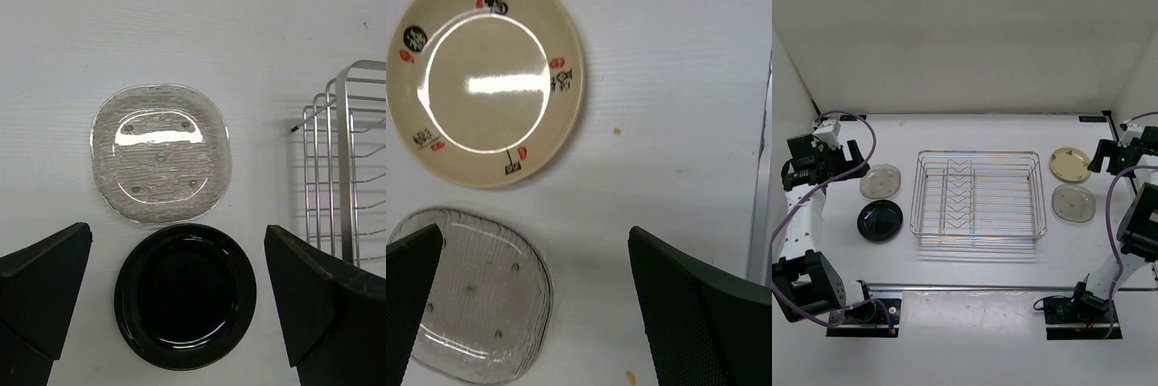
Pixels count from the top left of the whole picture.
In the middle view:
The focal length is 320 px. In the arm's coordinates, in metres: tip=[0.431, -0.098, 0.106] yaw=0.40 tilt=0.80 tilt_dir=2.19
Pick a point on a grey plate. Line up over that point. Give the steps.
Grey plate: pixel (479, 297)
Where the gripper would land: (565, 206)
Gap right in the image ≈ -0.073 m
Gap up in the image ≈ -0.082 m
Image right, in the arm's axes = (cos(yaw), sin(yaw)) = (cos(0.40), sin(0.40)) = (0.921, 0.389)
Image up, in the arm's axes = (-sin(yaw), cos(yaw)) = (-0.389, 0.921)
Move = gap right × image right + gap up × image up = -0.073 × (0.921, 0.389) + (-0.082) × (-0.389, 0.921) = (-0.035, -0.104) m
Target = tip + move = (0.431, -0.098) + (-0.035, -0.104) = (0.396, -0.202) m
Length of the move = √((-0.035)² + (-0.104)²) = 0.110 m
Already lined up (within 0.02 m)? 0.110 ≥ 0.02, so no
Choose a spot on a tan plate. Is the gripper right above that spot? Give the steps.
Tan plate: pixel (483, 88)
Where the gripper would land: (565, 206)
Gap right in the image ≈ -0.065 m
Gap up in the image ≈ 0.088 m
Image right, in the arm's axes = (cos(yaw), sin(yaw)) = (cos(0.40), sin(0.40)) = (0.921, 0.389)
Image up, in the arm's axes = (-sin(yaw), cos(yaw)) = (-0.389, 0.921)
Move = gap right × image right + gap up × image up = -0.065 × (0.921, 0.389) + 0.088 × (-0.389, 0.921) = (-0.094, 0.056) m
Target = tip + move = (0.431, -0.098) + (-0.094, 0.056) = (0.337, -0.042) m
Length of the move = √((-0.094)² + 0.056²) = 0.109 m
Lined up (within 0.02 m)? 0.109 ≥ 0.02, so no
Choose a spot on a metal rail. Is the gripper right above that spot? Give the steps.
Metal rail: pixel (771, 137)
Where the gripper would land: (565, 206)
Gap right in the image ≈ 0.137 m
Gap up in the image ≈ 0.052 m
Image right, in the arm's axes = (cos(yaw), sin(yaw)) = (cos(0.40), sin(0.40)) = (0.921, 0.389)
Image up, in the arm's axes = (-sin(yaw), cos(yaw)) = (-0.389, 0.921)
Move = gap right × image right + gap up × image up = 0.137 × (0.921, 0.389) + 0.052 × (-0.389, 0.921) = (0.106, 0.101) m
Target = tip + move = (0.431, -0.098) + (0.106, 0.101) = (0.537, 0.003) m
Length of the move = √(0.106² + 0.101²) = 0.146 m
Lined up (within 0.02 m)? 0.146 ≥ 0.02, so no
